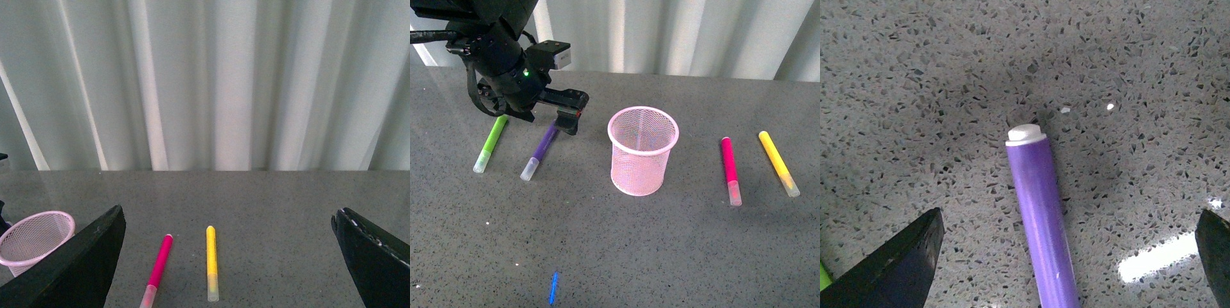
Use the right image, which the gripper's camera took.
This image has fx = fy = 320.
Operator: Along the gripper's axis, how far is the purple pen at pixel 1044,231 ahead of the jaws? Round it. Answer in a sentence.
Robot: The purple pen at pixel 1044,231 lies ahead of the gripper tips, along the gripper axis, by 0.01 metres.
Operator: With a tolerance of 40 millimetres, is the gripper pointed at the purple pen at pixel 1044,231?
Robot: yep
